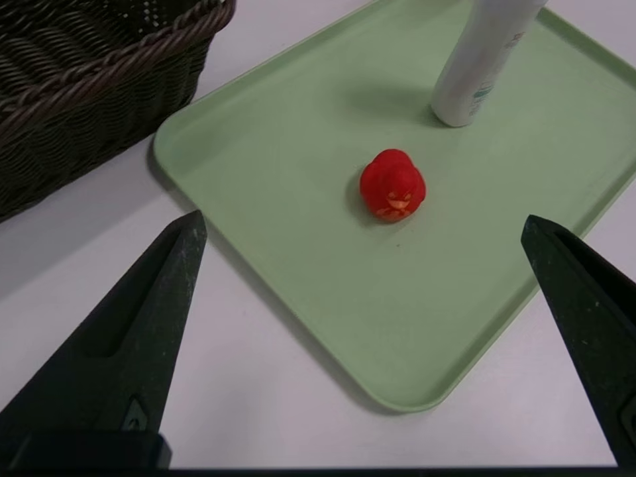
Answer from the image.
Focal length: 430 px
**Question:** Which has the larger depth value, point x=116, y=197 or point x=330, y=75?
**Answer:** Point x=330, y=75

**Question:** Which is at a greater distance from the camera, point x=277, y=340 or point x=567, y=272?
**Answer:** Point x=277, y=340

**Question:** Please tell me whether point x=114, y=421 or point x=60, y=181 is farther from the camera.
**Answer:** Point x=60, y=181

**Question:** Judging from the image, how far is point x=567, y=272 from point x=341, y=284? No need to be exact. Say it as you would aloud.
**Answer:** Nineteen centimetres

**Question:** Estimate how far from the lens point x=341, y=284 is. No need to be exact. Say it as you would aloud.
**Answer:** Twenty-eight centimetres

